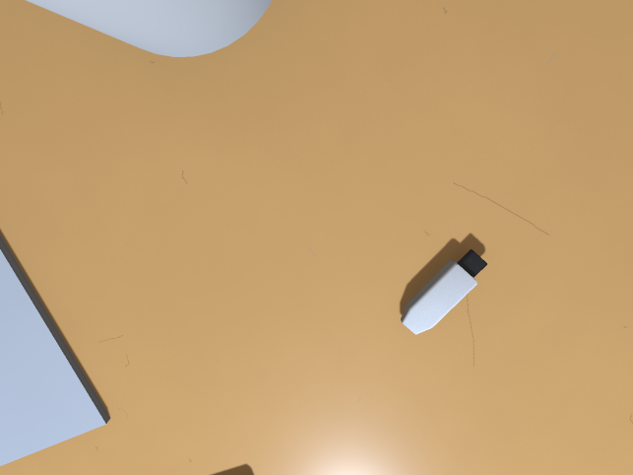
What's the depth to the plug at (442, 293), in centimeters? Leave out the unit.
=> 16.8
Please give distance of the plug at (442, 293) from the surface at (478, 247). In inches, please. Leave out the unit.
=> 0.8
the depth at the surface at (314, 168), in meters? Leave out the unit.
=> 0.165
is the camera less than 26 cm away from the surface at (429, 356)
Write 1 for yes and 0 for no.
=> 1
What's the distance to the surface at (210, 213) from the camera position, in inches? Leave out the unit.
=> 6.7
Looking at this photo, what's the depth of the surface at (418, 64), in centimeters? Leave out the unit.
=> 15.7
